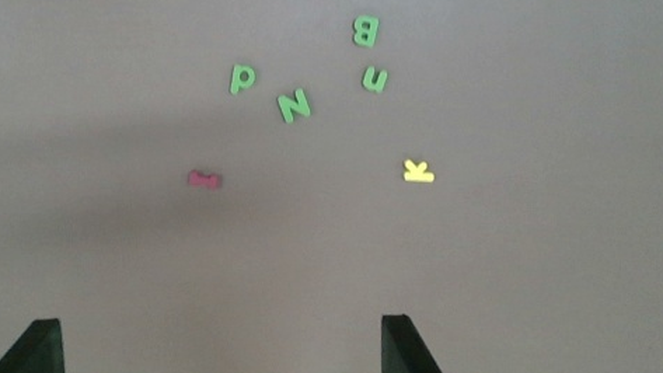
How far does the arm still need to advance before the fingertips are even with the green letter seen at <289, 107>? 431 millimeters
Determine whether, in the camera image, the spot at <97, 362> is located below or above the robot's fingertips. Below
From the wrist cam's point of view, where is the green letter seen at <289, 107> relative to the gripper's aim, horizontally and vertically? Right 47 millimeters / up 31 millimeters
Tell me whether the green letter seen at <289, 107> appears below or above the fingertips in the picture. Above
